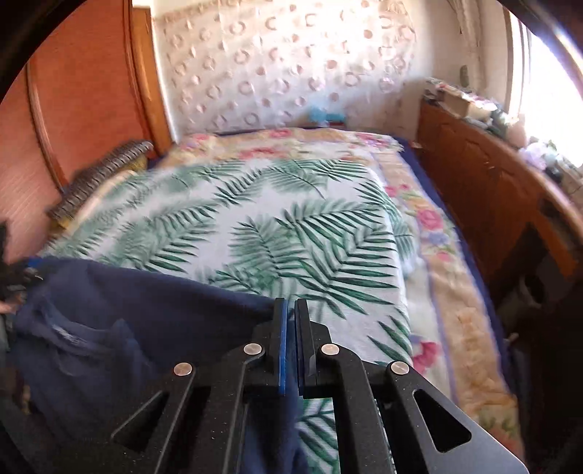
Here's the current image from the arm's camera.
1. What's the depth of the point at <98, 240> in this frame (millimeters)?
292 mm
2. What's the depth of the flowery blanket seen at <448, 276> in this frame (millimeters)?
475 mm
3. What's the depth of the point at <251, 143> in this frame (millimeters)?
1224 mm
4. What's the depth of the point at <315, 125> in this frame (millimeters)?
1670 mm
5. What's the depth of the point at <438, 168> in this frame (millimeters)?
1337 mm
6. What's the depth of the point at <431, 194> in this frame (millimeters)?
777 mm
